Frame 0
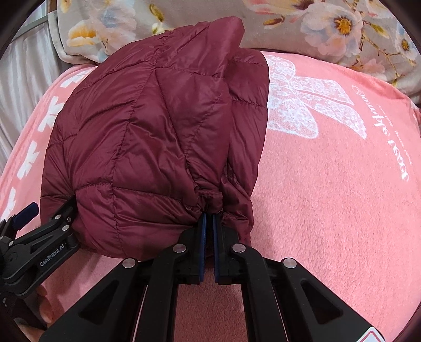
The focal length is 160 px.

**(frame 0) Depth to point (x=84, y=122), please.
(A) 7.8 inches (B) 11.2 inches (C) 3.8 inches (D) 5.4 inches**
C

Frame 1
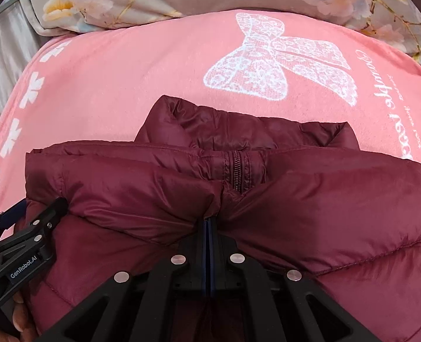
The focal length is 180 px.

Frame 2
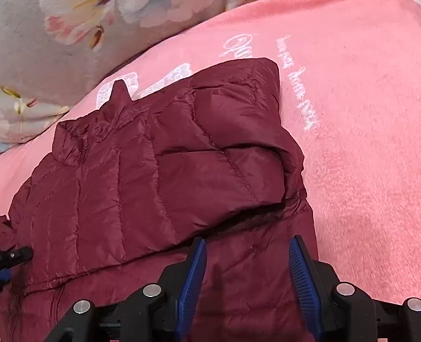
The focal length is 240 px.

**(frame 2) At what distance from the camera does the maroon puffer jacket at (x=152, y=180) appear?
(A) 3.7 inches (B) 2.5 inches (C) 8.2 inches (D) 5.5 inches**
C

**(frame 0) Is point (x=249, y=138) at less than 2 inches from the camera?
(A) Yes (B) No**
B

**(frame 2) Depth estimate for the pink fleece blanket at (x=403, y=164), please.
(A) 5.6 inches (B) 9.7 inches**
A

